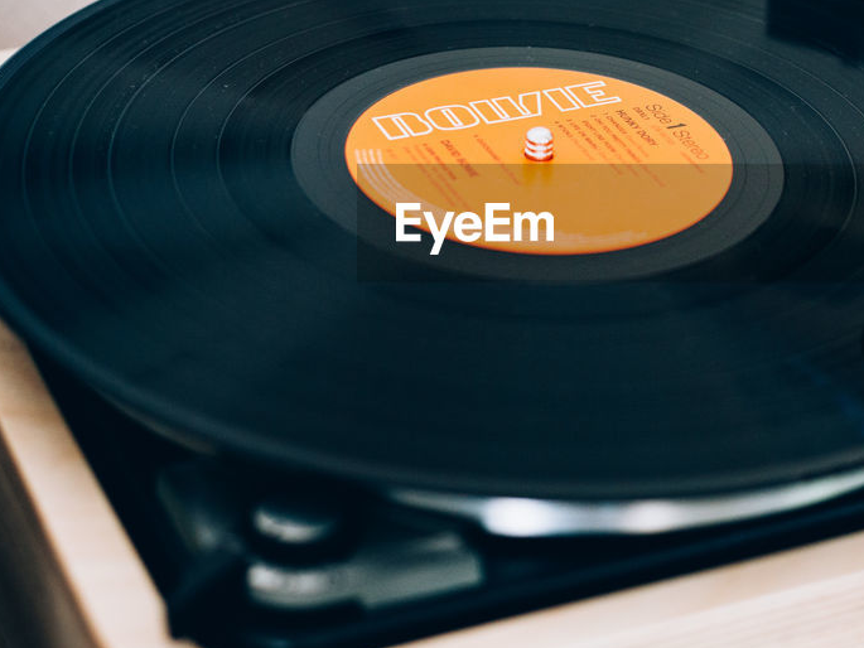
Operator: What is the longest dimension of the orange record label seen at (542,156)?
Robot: 3.9in
